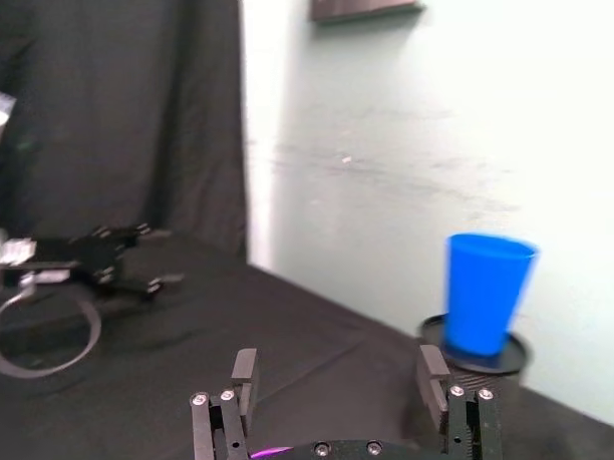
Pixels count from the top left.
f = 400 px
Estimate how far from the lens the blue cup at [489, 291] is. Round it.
28 cm
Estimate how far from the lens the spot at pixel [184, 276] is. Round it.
65 cm
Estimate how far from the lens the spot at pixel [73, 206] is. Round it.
80 cm
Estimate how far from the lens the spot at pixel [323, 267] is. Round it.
100 cm
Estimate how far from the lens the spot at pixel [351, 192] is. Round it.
90 cm
